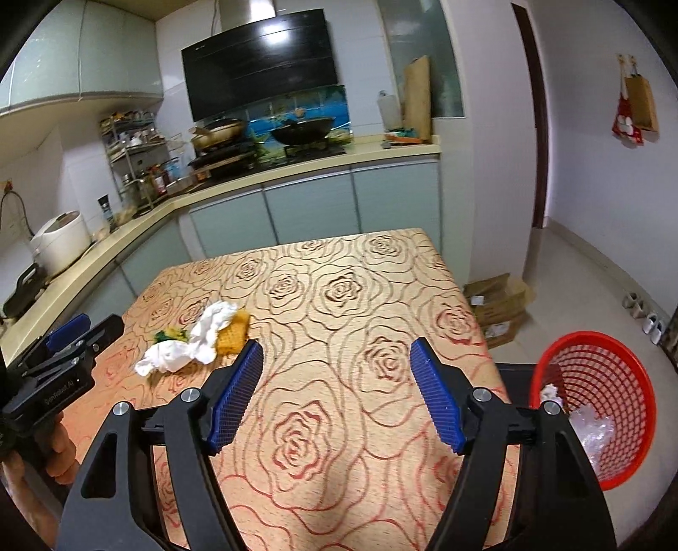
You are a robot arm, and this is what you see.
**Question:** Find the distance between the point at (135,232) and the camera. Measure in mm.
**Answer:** ~703 millimeters.

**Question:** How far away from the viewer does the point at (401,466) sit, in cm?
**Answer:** ~16.3 centimeters.

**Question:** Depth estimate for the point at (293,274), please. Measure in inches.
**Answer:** ~17.4 inches.

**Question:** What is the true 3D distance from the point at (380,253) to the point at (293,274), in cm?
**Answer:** ~15.3 centimeters.

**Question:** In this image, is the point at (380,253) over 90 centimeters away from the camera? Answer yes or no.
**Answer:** No.

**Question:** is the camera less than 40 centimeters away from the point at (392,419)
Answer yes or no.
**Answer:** Yes.

